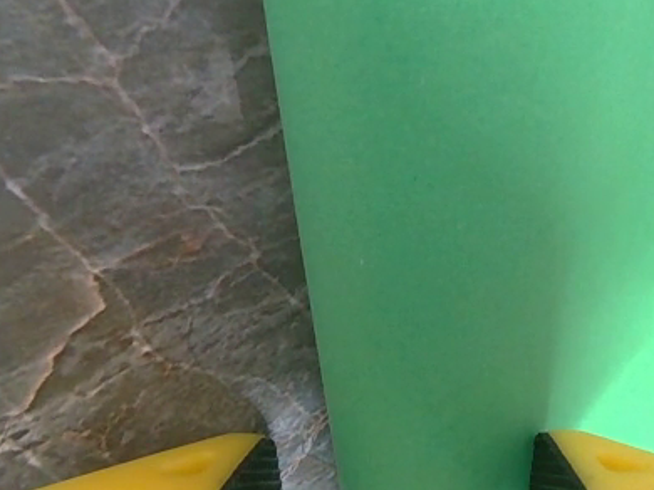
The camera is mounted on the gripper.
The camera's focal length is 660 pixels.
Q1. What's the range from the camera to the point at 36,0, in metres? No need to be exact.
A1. 0.07 m.

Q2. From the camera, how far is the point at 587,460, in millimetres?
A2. 77 mm.

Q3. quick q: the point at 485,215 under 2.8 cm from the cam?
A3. No.

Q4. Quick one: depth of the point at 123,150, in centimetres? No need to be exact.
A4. 7 cm.

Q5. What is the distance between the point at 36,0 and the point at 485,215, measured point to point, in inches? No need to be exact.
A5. 2 in.

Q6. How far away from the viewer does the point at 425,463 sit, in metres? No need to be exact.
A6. 0.08 m.

